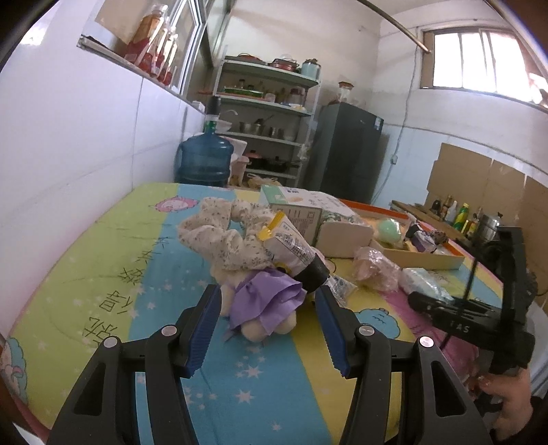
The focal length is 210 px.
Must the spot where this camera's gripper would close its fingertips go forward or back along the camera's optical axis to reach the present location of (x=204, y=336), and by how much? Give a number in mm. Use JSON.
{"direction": "back", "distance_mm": 49}

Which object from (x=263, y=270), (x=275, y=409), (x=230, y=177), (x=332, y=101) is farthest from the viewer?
(x=332, y=101)

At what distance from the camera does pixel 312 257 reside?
16.9cm

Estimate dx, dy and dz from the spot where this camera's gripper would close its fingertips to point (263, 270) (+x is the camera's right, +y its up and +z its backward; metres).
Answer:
(-0.005, 0.007, -0.028)

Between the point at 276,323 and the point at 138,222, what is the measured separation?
25.3 centimetres

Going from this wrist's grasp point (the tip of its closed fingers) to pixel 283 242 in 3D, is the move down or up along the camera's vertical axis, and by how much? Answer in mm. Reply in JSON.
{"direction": "up", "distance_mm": 29}

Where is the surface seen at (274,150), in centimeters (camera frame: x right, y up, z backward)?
(5.0, 93.9, -223.7)

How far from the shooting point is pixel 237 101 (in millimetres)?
1754

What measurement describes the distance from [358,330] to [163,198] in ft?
1.29

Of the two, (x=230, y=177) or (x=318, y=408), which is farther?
(x=230, y=177)

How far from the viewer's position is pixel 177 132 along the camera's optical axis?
0.79m

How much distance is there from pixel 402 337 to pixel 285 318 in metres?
0.14

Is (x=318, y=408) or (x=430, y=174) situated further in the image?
(x=430, y=174)

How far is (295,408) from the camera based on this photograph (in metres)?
0.10

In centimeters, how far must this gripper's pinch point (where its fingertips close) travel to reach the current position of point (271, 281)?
1.5

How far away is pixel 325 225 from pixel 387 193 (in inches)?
86.30

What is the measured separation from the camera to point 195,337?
72 mm

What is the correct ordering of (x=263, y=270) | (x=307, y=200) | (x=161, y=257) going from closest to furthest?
(x=263, y=270) < (x=161, y=257) < (x=307, y=200)

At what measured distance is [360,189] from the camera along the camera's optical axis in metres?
2.17

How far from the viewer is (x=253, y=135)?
1.89m

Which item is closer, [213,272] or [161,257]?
[213,272]

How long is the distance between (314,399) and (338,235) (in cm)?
20.0

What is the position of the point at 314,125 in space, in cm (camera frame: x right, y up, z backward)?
(50.8, 125.6, -216.4)

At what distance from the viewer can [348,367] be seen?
0.06 m

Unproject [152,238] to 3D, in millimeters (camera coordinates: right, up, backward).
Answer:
(-151, -5, -241)

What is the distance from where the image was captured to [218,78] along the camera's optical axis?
4.871 ft

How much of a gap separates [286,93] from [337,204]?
2.27 metres
